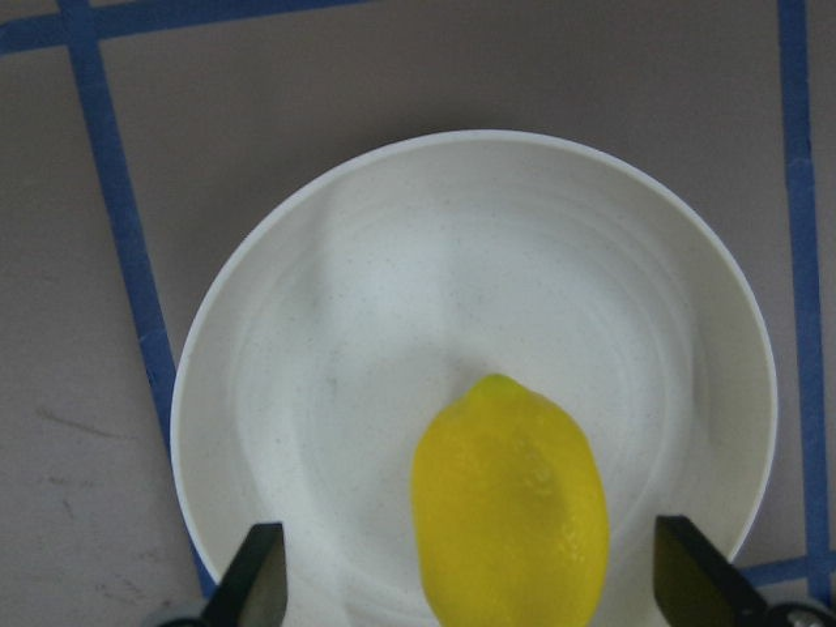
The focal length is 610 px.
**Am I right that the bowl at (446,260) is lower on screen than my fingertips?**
no

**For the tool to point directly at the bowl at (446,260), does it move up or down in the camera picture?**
up

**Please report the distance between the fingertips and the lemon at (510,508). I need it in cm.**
1.6 cm

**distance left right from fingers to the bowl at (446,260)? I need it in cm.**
left 0.3 cm

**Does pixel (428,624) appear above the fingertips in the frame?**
no

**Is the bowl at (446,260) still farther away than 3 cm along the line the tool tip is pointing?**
yes

